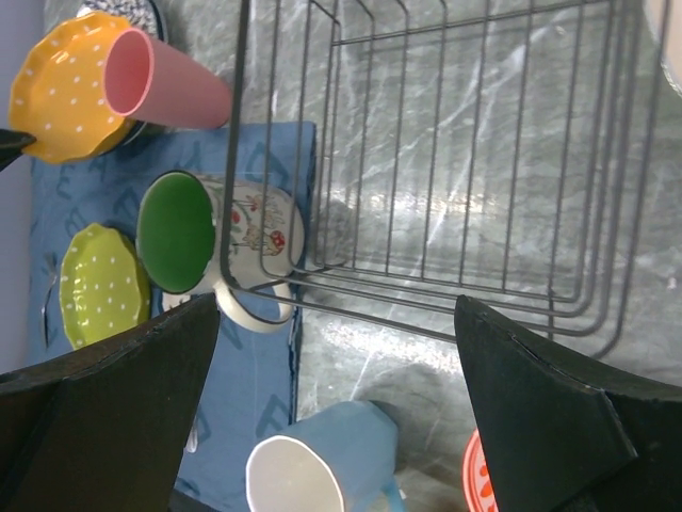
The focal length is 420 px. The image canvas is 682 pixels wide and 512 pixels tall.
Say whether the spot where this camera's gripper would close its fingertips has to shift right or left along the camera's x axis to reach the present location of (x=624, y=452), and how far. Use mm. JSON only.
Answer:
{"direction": "right", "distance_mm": 43}

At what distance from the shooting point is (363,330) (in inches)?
14.71

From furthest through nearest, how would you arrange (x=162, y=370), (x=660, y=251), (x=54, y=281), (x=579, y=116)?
(x=54, y=281), (x=579, y=116), (x=660, y=251), (x=162, y=370)

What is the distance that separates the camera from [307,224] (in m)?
0.402

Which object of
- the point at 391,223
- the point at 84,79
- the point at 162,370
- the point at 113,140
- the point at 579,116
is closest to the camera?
the point at 162,370

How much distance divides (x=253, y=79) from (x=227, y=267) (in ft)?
0.769

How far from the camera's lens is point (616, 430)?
0.058 metres

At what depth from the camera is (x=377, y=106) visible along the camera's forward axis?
36.4 centimetres

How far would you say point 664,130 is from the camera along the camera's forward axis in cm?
26.2

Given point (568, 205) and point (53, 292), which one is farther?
point (53, 292)

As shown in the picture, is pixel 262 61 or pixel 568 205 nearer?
pixel 568 205

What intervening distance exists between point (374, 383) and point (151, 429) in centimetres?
28.6

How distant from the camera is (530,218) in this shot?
0.991 feet

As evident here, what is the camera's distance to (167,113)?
1.297 feet

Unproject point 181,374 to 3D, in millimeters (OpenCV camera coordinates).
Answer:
(-47, 34, 118)

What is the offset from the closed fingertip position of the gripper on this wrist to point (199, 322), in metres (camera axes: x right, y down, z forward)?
(-0.042, 0.003, -0.017)

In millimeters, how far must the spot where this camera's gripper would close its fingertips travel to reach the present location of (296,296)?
263

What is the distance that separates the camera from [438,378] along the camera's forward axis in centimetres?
33.9

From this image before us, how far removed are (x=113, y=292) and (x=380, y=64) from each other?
0.450 m

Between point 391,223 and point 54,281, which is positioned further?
point 54,281

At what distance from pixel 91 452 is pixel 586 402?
8.8 centimetres

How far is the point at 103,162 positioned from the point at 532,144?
54.8cm

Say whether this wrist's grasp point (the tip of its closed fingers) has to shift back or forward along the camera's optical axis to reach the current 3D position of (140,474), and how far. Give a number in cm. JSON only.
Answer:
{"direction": "back", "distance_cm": 5.4}

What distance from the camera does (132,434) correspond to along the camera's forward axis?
92 mm

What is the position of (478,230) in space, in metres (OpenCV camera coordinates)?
(0.100, -0.018, 0.321)

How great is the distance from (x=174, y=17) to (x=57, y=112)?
0.185 metres

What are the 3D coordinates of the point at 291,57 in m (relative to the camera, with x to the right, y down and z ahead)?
(-0.057, -0.194, 0.411)
